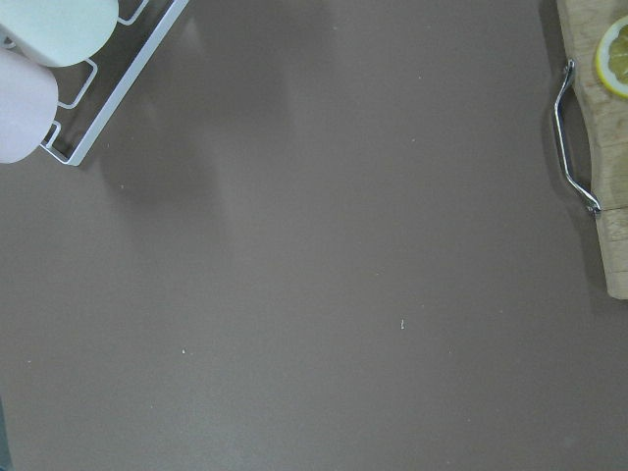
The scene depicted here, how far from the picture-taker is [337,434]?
37.5cm

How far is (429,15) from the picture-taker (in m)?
0.353

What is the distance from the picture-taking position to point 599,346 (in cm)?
34.1

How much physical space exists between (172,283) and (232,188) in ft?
0.318

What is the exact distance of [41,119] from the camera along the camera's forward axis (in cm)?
30.0

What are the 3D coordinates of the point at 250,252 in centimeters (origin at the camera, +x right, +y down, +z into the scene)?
(-5.3, 1.2, 38.2)

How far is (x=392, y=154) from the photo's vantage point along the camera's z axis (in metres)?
0.361

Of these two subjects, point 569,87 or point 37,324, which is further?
point 37,324

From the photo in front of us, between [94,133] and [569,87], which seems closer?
[569,87]

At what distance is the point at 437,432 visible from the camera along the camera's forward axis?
0.362 meters

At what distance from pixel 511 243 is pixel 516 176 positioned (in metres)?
0.052

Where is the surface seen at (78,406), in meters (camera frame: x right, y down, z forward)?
(-0.214, 0.153, 0.412)

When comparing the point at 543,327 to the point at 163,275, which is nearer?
the point at 543,327

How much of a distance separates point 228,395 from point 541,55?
14.48 inches

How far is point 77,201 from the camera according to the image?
40.6cm

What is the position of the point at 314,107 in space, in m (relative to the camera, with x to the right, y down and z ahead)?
(0.000, -0.106, 0.370)

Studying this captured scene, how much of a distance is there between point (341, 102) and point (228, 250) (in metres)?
0.154

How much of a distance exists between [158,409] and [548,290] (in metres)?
0.337

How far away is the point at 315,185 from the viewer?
0.372 meters

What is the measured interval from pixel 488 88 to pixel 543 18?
0.211 ft

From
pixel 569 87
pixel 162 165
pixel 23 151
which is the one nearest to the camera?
pixel 23 151

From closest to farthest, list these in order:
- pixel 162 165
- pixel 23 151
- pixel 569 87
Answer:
pixel 23 151 → pixel 569 87 → pixel 162 165

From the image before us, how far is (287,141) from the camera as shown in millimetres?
374
